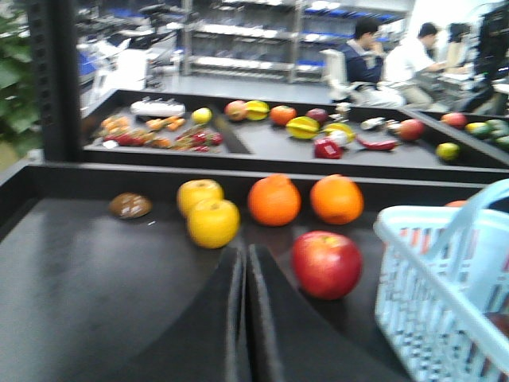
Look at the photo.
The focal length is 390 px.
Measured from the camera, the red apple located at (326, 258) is 53.3 cm away.
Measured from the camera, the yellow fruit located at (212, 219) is 63.9 cm away.
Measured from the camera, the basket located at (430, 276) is 37.6 cm away.
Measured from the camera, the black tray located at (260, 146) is 123.3 cm away.
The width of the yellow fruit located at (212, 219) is 8.9 cm.
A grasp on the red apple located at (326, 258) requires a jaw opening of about 9.6 cm.
